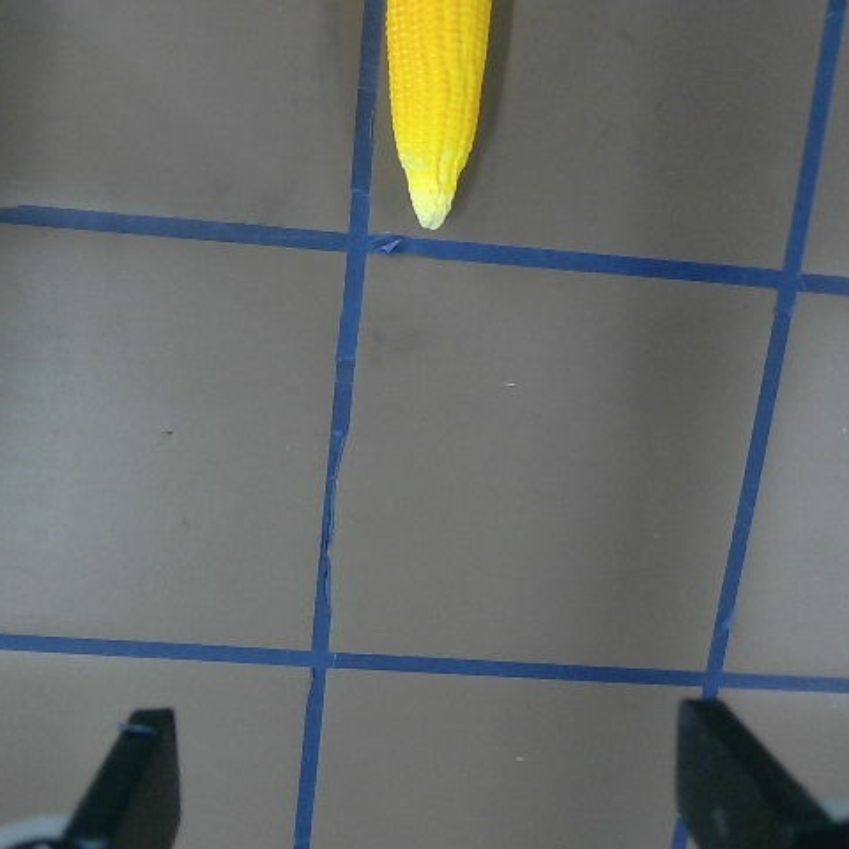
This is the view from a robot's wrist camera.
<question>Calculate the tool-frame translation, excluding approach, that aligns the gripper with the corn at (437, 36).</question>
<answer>right by 2.1 centimetres / up by 21.1 centimetres</answer>
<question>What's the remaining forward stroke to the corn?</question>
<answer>23.3 centimetres</answer>
